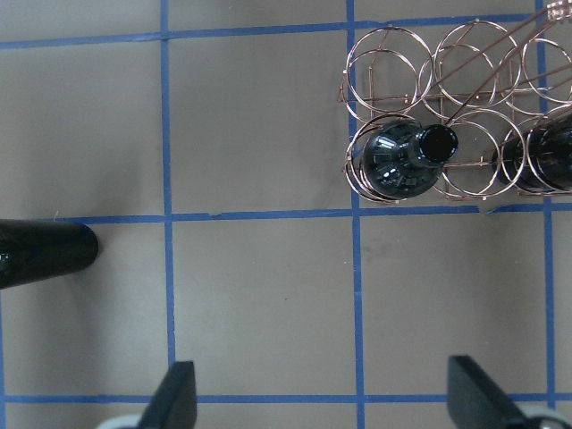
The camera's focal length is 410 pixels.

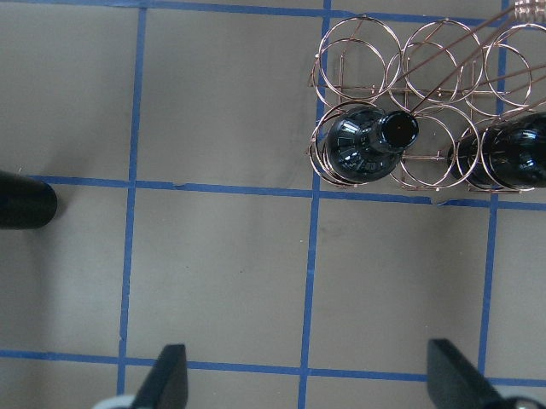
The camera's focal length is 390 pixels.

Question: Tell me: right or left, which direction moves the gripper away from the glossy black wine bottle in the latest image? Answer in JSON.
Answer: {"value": "left"}

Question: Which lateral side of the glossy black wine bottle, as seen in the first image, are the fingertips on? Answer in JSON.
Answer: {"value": "right"}

